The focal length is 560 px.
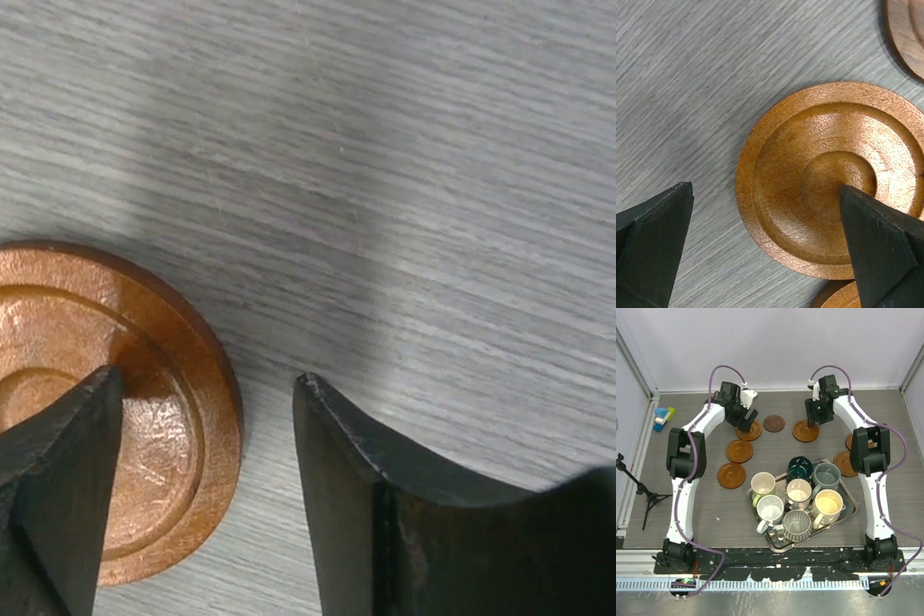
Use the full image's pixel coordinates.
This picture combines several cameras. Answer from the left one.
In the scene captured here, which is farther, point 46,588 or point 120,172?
point 120,172

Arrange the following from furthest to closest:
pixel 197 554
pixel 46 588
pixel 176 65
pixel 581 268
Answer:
1. pixel 197 554
2. pixel 581 268
3. pixel 176 65
4. pixel 46 588

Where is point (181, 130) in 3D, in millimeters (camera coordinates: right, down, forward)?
(-31, -43, 131)

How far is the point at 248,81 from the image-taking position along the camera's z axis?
0.129 m

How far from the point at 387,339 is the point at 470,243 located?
31 millimetres

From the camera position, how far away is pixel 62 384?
144 millimetres

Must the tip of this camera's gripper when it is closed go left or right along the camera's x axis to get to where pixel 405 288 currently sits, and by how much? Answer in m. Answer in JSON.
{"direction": "right", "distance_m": 0.051}

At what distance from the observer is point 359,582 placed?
83mm

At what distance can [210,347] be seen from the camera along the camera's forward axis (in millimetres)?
140

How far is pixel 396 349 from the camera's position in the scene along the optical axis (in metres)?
0.153

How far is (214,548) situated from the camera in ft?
0.572

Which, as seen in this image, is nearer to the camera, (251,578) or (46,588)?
(46,588)

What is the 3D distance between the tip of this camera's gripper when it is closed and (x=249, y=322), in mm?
20

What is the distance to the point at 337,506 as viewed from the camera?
0.097m

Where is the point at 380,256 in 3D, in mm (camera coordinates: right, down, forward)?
(18, -13, 144)

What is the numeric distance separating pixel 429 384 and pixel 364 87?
3.08 inches

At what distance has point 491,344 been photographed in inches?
6.05

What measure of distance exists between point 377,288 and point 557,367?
52mm

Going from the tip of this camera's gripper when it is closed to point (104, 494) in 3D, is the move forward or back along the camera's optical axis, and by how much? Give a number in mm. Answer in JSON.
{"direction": "back", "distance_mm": 29}

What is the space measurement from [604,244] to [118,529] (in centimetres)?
14.8

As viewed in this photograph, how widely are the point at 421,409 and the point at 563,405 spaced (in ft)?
0.121

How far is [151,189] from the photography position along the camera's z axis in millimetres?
136

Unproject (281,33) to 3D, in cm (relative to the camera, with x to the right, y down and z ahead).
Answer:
(-0.6, -6.2, 12.6)

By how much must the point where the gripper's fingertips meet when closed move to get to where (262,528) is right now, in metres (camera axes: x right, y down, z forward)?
(0.013, 0.049, 0.025)

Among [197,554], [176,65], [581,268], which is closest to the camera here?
[176,65]

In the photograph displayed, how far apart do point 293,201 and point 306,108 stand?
0.022 metres

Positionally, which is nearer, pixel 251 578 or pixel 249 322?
pixel 249 322
